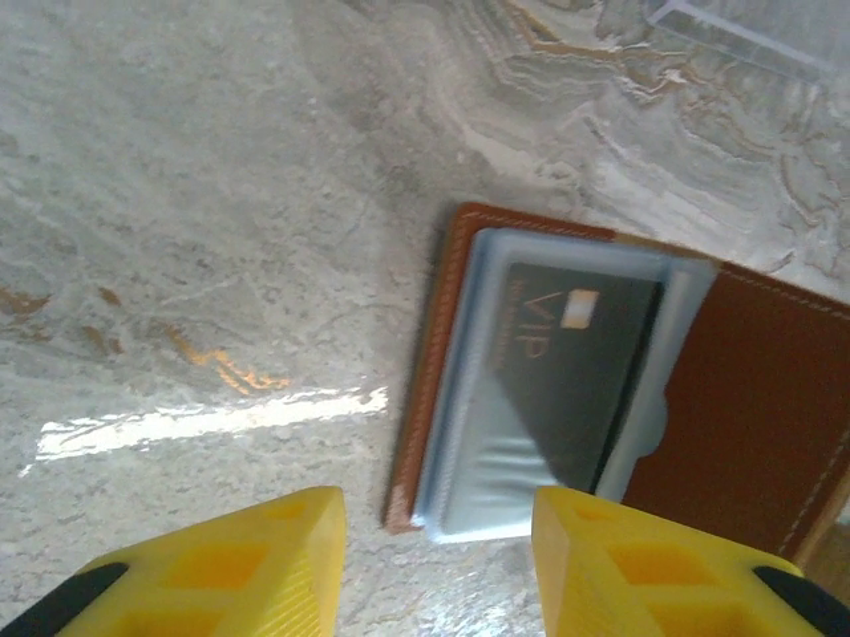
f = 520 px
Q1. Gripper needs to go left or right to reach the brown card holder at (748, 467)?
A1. Right

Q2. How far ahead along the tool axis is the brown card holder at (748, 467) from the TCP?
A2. ~0.027 m

